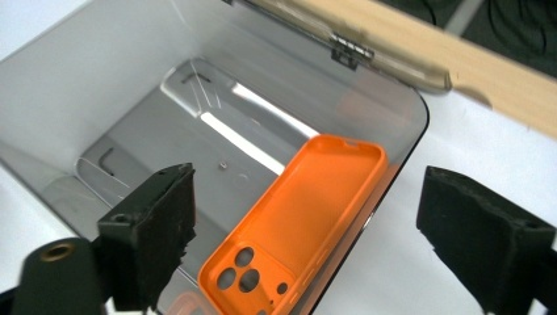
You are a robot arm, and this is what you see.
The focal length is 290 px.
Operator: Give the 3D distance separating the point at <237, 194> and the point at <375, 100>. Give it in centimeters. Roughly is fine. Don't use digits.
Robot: sixteen centimetres
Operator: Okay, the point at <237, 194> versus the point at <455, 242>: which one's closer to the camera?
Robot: the point at <455, 242>
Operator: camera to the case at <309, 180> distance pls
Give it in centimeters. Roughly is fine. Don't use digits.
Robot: twenty-four centimetres
